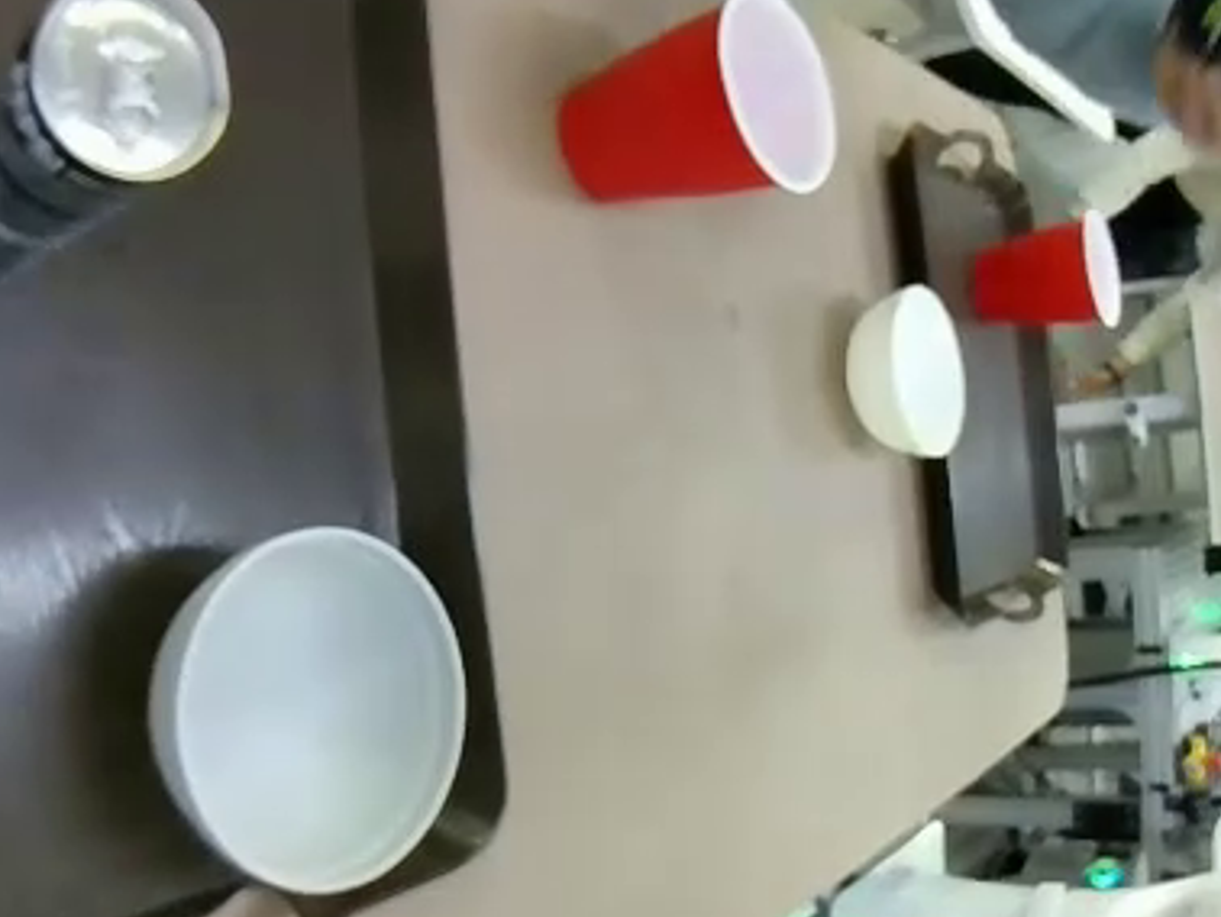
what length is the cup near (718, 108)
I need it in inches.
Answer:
Around 5.1in.
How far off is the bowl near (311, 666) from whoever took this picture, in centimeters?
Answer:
Around 39.3cm.
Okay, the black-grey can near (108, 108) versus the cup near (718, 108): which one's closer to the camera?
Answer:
The black-grey can.
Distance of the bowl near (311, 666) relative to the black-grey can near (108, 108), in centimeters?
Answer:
Around 21.0cm.
